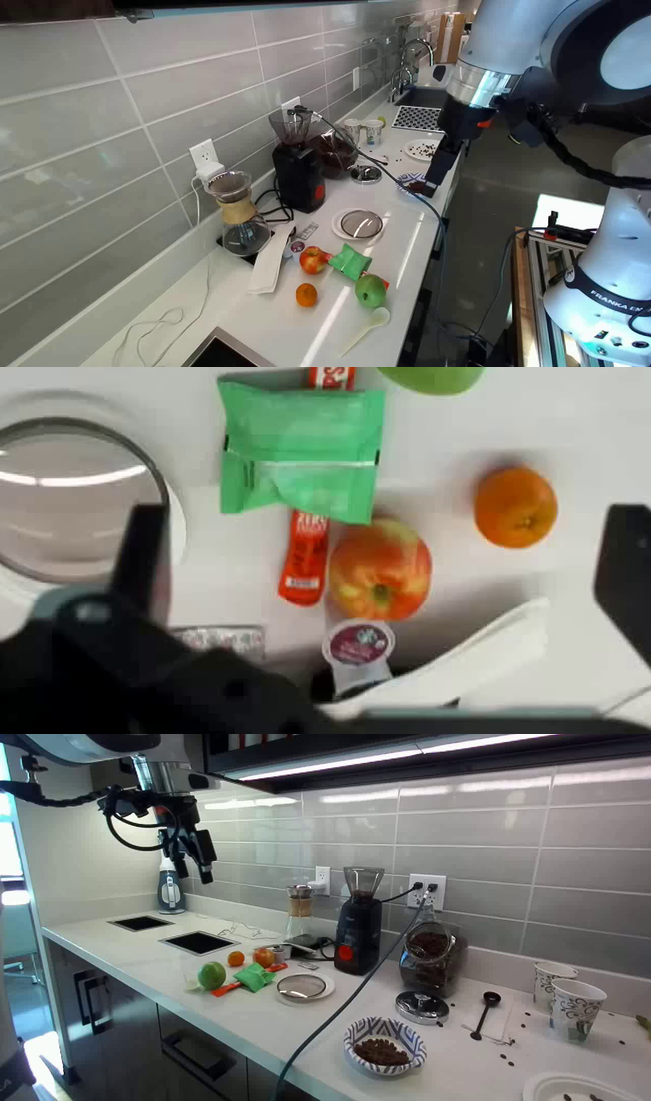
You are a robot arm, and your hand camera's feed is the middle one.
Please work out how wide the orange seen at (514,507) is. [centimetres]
5.4 cm
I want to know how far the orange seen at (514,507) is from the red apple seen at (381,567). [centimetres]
9.6 cm
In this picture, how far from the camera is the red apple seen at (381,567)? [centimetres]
53.9 cm
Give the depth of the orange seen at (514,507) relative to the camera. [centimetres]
52.2 cm
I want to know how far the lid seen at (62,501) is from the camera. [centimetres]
52.7 cm
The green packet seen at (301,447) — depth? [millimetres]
502 mm
